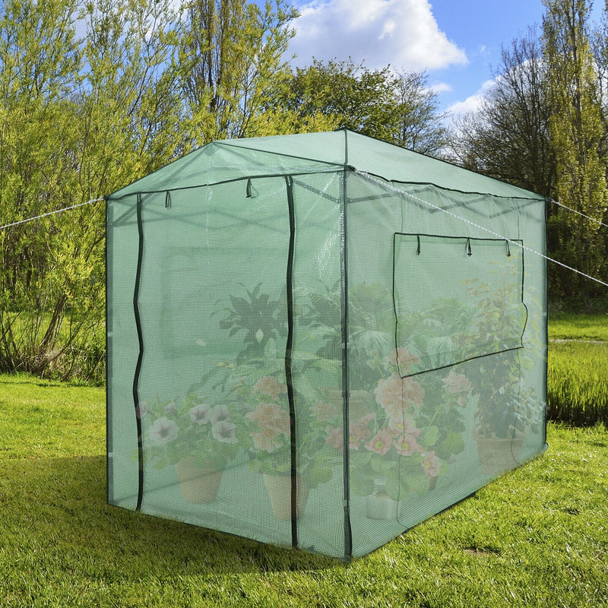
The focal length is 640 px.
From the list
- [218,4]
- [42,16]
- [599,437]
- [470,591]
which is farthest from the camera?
[218,4]

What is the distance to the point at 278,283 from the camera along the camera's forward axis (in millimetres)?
2885

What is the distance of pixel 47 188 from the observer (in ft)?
24.4

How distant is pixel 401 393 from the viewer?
3.05 m

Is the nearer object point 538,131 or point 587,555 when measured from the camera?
point 587,555

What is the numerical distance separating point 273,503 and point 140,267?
136cm

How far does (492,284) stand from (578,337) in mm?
9182

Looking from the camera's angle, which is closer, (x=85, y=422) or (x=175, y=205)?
(x=175, y=205)

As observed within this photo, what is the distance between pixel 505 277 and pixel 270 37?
5131 mm

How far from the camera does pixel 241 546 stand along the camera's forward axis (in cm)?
289

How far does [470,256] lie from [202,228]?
157 cm

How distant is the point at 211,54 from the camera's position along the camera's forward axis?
36.4ft

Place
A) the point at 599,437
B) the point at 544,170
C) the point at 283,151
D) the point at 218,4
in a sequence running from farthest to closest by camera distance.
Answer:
the point at 544,170, the point at 218,4, the point at 599,437, the point at 283,151

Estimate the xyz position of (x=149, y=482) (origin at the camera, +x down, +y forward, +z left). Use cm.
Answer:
(91, 327, 79)

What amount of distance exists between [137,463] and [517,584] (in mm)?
1889

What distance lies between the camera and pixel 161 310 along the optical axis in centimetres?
325

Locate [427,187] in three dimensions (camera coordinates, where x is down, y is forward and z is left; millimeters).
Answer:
(-604, 3340, -640)

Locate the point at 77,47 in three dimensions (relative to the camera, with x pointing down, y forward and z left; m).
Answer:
(-3.02, 7.61, 2.67)

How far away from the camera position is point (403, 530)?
3025 mm

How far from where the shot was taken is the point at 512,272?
419 centimetres

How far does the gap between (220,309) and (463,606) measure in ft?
5.33

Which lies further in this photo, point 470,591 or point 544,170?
point 544,170

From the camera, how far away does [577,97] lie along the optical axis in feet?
50.7
